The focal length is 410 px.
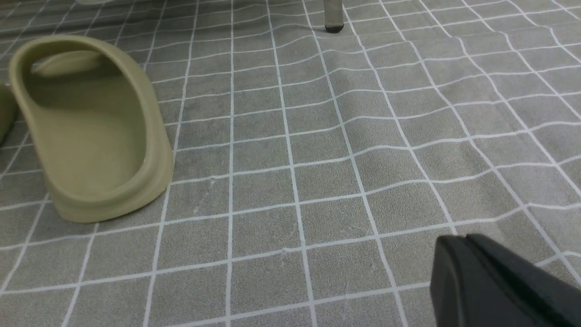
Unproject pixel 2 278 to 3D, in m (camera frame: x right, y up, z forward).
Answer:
(-0.172, -0.066, 0.246)

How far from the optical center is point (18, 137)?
0.353m

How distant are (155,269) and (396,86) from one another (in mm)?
244

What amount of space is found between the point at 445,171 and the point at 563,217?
0.072 metres

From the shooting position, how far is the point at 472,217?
24.8 centimetres

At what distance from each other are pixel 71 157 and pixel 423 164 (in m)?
0.247

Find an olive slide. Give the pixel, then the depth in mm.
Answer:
(91,132), 316 mm

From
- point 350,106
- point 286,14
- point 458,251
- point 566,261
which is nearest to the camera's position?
point 458,251

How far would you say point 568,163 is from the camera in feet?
0.899

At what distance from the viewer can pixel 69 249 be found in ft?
0.844

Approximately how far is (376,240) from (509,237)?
7.5 centimetres

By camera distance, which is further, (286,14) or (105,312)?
(286,14)

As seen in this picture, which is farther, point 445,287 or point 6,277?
point 6,277

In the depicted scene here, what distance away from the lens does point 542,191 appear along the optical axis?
0.848 feet

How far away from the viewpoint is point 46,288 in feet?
0.781

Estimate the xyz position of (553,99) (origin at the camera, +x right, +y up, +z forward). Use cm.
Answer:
(20.7, 5.3, 32.6)

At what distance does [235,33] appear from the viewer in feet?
1.518

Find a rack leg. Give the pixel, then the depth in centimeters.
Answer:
[333, 16], 43.8 centimeters

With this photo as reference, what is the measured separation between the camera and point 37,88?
0.333 metres
